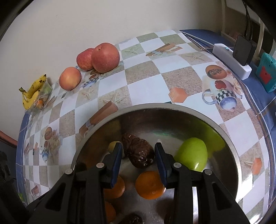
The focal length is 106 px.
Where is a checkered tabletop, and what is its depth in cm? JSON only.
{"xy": [143, 83], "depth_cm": 18.0}
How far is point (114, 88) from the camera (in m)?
0.20
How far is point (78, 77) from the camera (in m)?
0.25
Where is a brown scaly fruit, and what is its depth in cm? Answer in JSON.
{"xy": [138, 152], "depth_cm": 10.9}
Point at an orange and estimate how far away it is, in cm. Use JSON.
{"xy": [149, 185], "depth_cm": 9.4}
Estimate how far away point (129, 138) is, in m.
0.13
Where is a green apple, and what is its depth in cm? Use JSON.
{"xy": [191, 155], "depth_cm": 9.1}
